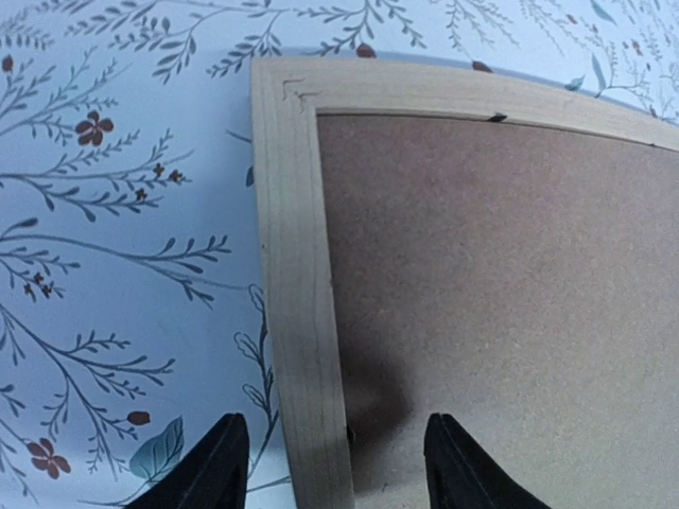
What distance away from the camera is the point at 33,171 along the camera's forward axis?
98 millimetres

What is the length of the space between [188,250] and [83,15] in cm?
11.5

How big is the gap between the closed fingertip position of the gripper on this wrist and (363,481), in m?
0.033

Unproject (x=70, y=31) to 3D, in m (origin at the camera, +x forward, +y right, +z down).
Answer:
(0.102, -0.110, -0.090)

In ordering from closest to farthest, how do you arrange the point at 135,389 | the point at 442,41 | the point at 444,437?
the point at 444,437 < the point at 135,389 < the point at 442,41

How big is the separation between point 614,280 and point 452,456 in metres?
0.128

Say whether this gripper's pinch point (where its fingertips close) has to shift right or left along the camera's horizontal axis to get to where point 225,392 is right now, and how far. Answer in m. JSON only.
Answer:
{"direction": "left", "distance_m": 0.038}

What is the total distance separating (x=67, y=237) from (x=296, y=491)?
0.365 feet

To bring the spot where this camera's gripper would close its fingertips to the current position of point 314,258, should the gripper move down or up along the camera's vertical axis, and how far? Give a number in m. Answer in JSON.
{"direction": "up", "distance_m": 0.049}

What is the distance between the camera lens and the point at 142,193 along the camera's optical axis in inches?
4.27

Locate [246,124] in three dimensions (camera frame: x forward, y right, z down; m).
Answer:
(0.118, -0.031, -0.043)

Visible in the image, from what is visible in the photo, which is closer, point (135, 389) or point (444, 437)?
point (444, 437)

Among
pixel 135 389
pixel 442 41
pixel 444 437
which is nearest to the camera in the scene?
pixel 444 437

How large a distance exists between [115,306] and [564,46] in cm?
25.8

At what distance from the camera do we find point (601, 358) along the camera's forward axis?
13.3cm

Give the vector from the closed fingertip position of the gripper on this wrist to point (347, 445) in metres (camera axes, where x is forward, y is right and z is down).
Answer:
(-0.003, 0.003, 0.003)

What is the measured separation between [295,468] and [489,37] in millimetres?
196

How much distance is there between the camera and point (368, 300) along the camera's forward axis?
0.358 feet

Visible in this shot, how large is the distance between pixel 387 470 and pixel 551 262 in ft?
0.329

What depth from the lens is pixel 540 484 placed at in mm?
124

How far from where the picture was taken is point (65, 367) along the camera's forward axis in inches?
3.85

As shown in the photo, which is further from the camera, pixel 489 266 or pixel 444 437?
pixel 489 266

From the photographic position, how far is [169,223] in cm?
11.0

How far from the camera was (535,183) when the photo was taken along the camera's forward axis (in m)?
0.126

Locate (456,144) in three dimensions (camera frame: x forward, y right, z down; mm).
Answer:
(117, 42, -36)

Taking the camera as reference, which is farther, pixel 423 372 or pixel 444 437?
pixel 423 372

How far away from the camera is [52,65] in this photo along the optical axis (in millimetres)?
101
